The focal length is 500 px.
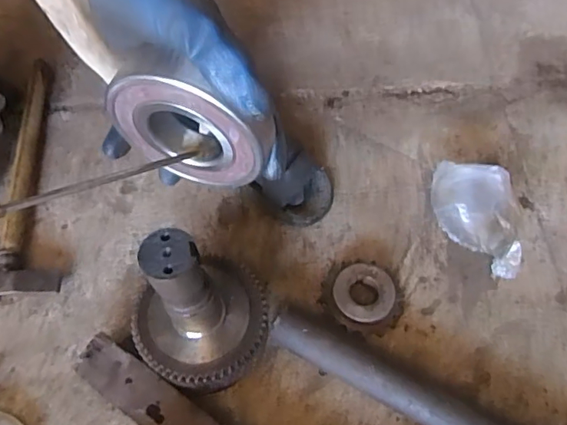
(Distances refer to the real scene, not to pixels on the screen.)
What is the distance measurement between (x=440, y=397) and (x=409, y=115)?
16.64 inches

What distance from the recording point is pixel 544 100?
2.491ft

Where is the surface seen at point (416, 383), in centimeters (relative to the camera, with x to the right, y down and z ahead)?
(13.9, 17.9, 50.9)

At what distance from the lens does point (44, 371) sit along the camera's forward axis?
0.58 m

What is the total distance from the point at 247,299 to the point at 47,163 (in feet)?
1.32

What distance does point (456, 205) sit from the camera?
2.025ft

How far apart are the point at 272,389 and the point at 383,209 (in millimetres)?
276

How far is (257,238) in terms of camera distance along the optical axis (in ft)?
2.17

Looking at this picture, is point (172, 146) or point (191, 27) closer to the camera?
point (191, 27)

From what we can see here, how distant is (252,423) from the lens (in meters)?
0.54

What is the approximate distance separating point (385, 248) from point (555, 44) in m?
0.49

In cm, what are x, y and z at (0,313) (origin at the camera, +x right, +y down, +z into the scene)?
(-35.2, 12.6, 61.3)

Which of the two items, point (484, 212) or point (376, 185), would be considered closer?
point (484, 212)

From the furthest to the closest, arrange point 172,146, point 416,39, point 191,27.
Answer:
point 416,39
point 172,146
point 191,27

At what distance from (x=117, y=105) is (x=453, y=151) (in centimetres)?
53.0

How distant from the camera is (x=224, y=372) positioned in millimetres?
464

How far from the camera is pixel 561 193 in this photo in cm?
68.4

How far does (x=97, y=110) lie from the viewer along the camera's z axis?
0.76 metres

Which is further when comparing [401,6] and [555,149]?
[401,6]

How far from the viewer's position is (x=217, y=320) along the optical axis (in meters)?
0.49

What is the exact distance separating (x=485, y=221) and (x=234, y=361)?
13.86 inches

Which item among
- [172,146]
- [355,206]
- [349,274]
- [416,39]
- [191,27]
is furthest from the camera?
[416,39]

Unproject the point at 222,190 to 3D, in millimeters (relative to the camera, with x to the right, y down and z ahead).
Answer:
(-84, -28, 693)
